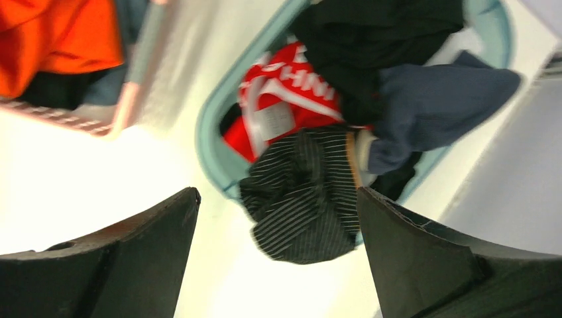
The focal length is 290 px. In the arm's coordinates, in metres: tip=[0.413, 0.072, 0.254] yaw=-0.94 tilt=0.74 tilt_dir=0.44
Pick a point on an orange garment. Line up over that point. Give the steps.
Orange garment: at (59, 33)
Where the gripper would land: (251, 150)
Error right in the picture ≈ -0.180 m
Error up in the picture ≈ 0.115 m
Picture right, in the arm's axes = (cos(yaw), sin(yaw)) = (cos(-0.94), sin(-0.94)) = (0.590, -0.808)
Picture up, in the arm's axes = (-sin(yaw), cos(yaw)) = (0.808, 0.590)
Move = error right · picture right + error up · picture up = -0.180 · (0.590, -0.808) + 0.115 · (0.808, 0.590) = (-0.013, 0.213) m
Goal = tip + move = (0.413, 0.072) + (-0.013, 0.213) = (0.400, 0.285) m
Length of the move = √((-0.013)² + 0.213²) = 0.213 m
Lined up to begin with (within 0.02 m)? 0.213 ≥ 0.02, so no
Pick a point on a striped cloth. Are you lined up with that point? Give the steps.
Striped cloth: at (301, 183)
Where the gripper would land: (251, 150)
Error right in the picture ≈ 0.048 m
Error up in the picture ≈ -0.031 m
Picture right, in the arm's axes = (cos(yaw), sin(yaw)) = (cos(-0.94), sin(-0.94)) = (0.590, -0.808)
Picture up, in the arm's axes = (-sin(yaw), cos(yaw)) = (0.808, 0.590)
Move = error right · picture right + error up · picture up = 0.048 · (0.590, -0.808) + (-0.031) · (0.808, 0.590) = (0.003, -0.057) m
Goal = tip + move = (0.413, 0.072) + (0.003, -0.057) = (0.416, 0.015) m
Length of the move = √(0.003² + (-0.057)²) = 0.057 m
Lined up (within 0.02 m)? 0.057 ≥ 0.02, so no
